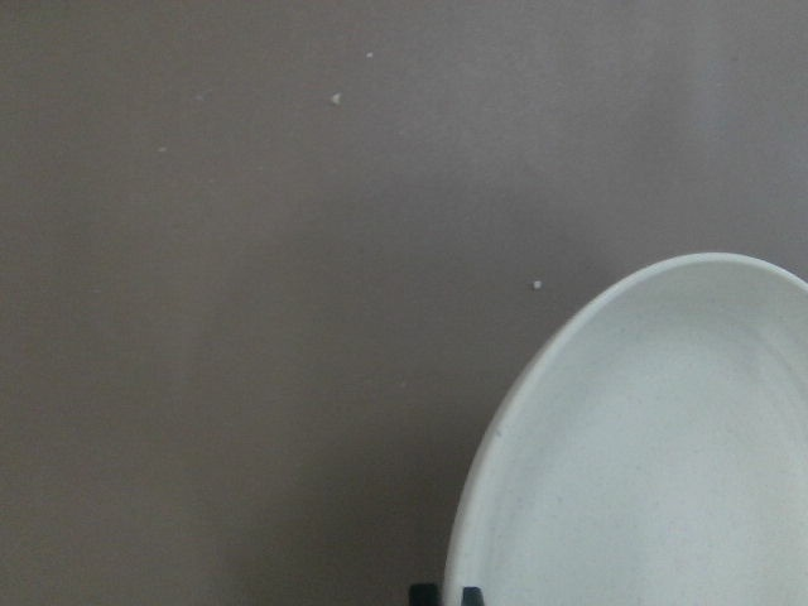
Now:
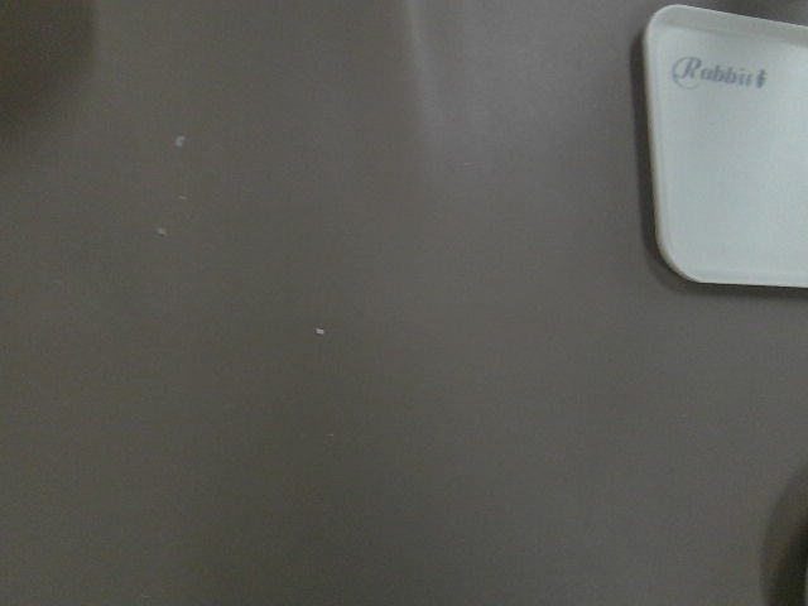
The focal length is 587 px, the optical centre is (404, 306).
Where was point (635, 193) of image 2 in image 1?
out of view
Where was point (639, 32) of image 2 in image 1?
out of view
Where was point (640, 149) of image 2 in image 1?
out of view
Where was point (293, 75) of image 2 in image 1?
out of view
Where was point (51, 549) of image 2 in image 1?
out of view
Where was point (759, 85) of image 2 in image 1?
out of view
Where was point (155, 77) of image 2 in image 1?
out of view
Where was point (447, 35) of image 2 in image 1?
out of view
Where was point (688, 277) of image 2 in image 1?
out of view
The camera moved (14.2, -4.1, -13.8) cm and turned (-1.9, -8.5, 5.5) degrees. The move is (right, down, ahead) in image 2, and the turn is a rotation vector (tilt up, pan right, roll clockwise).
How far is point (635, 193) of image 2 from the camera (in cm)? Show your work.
In image 1: out of view, so can't triangulate
Estimated depth ≈ 43.8 cm
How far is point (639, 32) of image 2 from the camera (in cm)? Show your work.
In image 1: out of view, so can't triangulate
Estimated depth ≈ 45.7 cm
